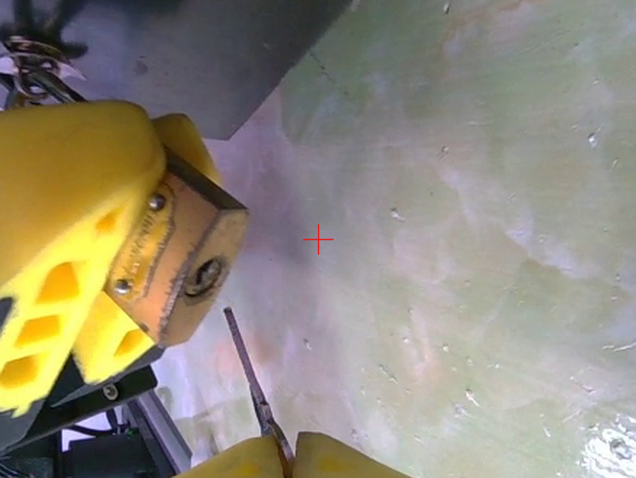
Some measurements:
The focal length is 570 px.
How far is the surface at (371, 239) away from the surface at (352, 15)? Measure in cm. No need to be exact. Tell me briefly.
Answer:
Just about 7 cm.
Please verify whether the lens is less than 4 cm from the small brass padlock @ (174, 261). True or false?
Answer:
False
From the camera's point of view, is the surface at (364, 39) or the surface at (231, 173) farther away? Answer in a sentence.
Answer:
The surface at (231, 173), it's more distant.
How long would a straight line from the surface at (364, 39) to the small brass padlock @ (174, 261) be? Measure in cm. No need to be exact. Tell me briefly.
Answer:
~11 cm
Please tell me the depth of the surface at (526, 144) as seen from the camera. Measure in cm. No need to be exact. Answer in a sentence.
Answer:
It's roughly 12 cm from the lens.
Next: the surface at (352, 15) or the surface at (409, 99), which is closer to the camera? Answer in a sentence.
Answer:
It's the surface at (409, 99).
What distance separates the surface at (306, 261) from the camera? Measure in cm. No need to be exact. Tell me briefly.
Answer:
Roughly 22 cm from the viewpoint.
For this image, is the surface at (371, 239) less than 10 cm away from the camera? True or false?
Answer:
False
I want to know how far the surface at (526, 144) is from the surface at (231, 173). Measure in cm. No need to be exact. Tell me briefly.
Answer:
Looks like 19 cm.
